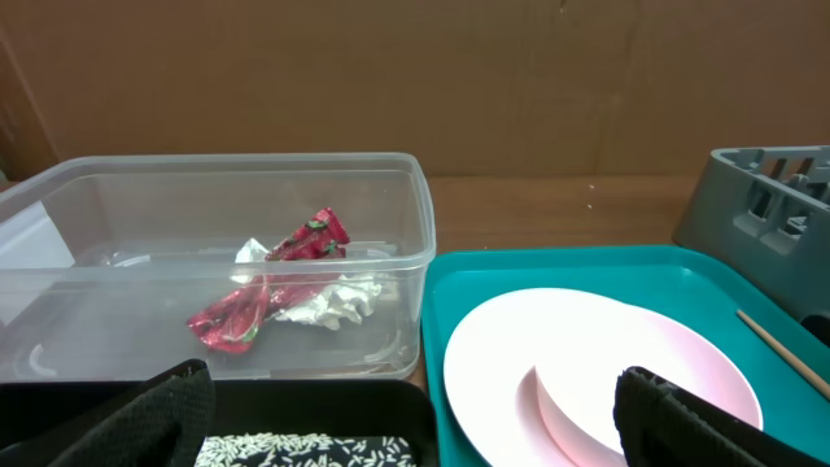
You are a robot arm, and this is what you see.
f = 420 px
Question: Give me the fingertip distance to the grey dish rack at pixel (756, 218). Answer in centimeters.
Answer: 43.1

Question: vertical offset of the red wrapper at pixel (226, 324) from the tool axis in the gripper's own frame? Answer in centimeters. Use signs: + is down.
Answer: 9.8

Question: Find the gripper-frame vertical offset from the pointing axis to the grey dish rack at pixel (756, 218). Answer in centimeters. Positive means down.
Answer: 8.4

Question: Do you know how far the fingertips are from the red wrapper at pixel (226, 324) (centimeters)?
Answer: 21.3

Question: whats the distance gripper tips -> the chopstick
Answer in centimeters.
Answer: 37.0

